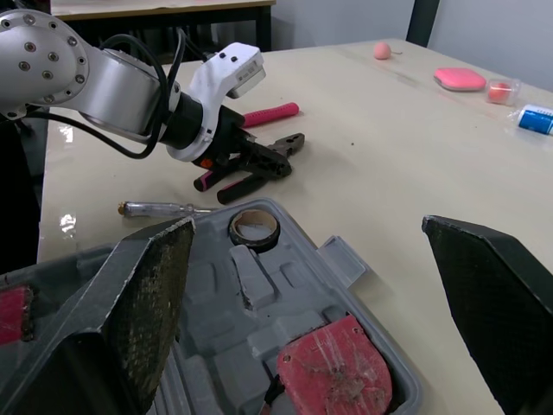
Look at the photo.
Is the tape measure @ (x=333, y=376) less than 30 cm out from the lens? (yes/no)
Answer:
Yes.
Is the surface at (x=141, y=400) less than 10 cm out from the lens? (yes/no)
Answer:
Yes.
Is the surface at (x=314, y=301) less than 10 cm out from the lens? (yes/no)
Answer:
No.
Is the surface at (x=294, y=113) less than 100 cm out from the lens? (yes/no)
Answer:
Yes.
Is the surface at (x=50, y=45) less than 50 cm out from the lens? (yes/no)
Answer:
Yes.
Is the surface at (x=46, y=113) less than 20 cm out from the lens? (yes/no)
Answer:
No.
